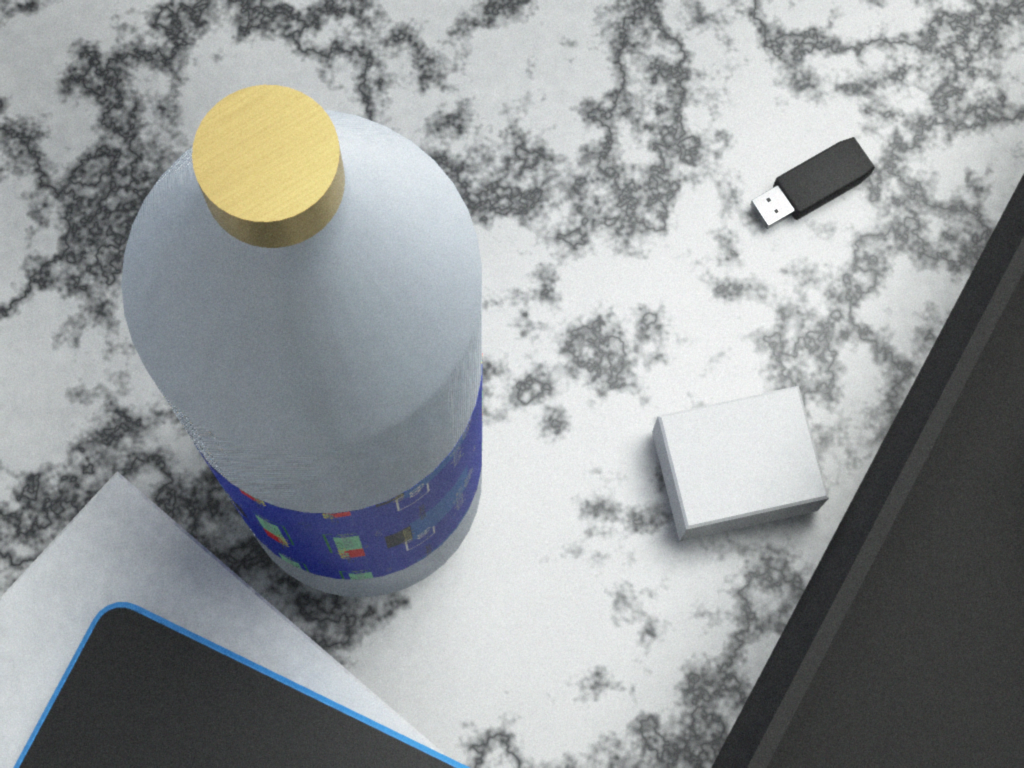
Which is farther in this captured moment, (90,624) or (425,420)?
(90,624)

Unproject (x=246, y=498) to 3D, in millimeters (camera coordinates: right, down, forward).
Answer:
(-76, 33, 529)

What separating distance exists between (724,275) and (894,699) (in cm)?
16.8

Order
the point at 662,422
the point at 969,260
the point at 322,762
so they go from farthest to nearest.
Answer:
the point at 969,260 > the point at 662,422 > the point at 322,762

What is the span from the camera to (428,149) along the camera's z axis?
2.335ft

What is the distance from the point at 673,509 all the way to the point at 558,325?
0.270ft

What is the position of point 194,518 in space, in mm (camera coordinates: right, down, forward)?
(-115, 49, 673)

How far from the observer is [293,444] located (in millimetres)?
440

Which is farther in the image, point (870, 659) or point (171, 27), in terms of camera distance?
point (171, 27)

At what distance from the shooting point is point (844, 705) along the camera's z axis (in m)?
0.656

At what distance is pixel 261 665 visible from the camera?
596mm

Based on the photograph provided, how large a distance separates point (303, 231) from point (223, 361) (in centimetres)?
5.3

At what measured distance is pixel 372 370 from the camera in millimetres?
429

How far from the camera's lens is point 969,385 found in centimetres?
68.7

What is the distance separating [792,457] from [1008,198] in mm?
144

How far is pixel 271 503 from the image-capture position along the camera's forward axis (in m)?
0.516

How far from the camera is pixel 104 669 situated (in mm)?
587
